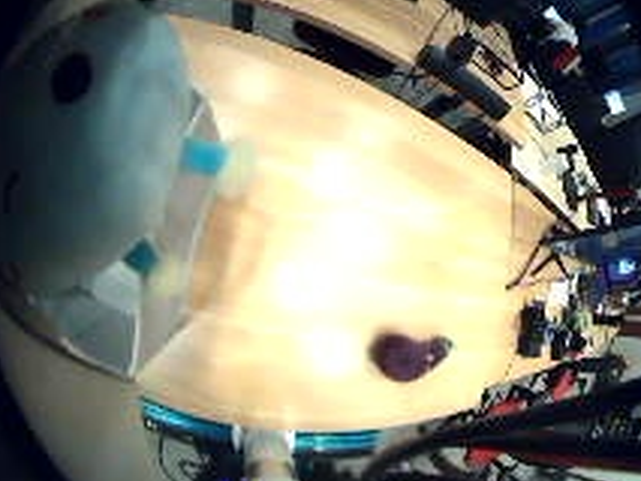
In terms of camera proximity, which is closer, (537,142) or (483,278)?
(483,278)

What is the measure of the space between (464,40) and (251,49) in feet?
1.540

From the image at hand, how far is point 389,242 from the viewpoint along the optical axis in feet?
1.418

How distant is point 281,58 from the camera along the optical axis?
1.286 feet

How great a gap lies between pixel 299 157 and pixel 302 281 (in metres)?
0.218

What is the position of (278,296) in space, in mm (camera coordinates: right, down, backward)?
(-72, 94, -388)

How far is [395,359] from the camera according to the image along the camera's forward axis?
14.16 inches

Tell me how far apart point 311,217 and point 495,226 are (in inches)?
19.91

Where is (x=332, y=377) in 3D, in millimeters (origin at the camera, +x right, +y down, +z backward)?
(10, 259, -401)

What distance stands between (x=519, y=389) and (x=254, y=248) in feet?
5.625

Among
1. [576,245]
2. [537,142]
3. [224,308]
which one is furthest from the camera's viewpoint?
[537,142]

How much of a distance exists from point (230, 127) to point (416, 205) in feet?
1.322

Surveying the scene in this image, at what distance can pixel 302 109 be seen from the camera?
1.317 feet

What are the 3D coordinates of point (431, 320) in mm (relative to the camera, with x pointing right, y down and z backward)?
(235, 185, -448)

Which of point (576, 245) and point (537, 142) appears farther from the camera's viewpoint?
point (537, 142)

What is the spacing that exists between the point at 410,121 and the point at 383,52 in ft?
0.584

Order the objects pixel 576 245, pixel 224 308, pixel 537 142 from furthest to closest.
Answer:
1. pixel 537 142
2. pixel 576 245
3. pixel 224 308

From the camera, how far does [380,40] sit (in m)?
0.370

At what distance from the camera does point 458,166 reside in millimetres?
479

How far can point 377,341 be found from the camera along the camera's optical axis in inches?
16.58

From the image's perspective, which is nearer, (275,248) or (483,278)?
(275,248)

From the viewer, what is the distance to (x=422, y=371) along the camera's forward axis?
36.6 centimetres

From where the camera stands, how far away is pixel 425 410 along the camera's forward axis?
439 mm
